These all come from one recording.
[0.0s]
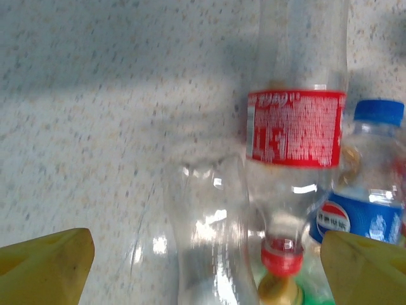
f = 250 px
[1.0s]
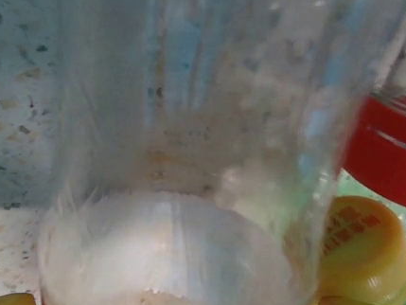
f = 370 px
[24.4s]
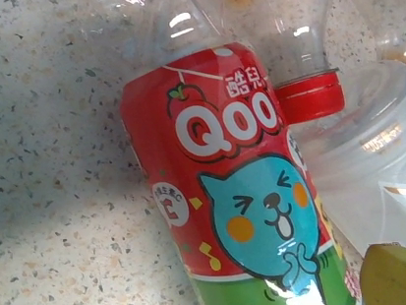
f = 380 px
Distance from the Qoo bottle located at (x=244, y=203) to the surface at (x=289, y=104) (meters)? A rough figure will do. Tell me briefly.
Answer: Best guess: 0.06m.
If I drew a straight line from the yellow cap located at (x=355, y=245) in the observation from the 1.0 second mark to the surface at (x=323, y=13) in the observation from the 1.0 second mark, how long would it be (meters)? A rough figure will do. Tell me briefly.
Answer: Close to 0.06m.
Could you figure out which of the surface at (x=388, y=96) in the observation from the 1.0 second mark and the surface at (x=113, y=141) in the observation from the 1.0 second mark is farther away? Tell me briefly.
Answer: Probably the surface at (x=113, y=141) in the observation from the 1.0 second mark.
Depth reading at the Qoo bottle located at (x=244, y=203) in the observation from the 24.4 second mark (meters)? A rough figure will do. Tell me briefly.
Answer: Somewhere near 0.13m.
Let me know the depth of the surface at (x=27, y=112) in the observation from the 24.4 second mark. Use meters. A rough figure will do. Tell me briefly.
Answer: Roughly 0.16m.
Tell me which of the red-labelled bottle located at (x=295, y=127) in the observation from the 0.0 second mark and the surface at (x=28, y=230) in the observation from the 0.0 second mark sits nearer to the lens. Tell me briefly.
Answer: The red-labelled bottle located at (x=295, y=127) in the observation from the 0.0 second mark is closest.
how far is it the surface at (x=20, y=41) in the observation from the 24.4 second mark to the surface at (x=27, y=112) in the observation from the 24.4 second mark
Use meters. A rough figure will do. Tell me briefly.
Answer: My estimate is 0.03m.
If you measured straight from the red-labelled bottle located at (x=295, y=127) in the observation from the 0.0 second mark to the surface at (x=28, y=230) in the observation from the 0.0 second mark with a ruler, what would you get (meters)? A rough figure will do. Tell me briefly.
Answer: Roughly 0.21m.
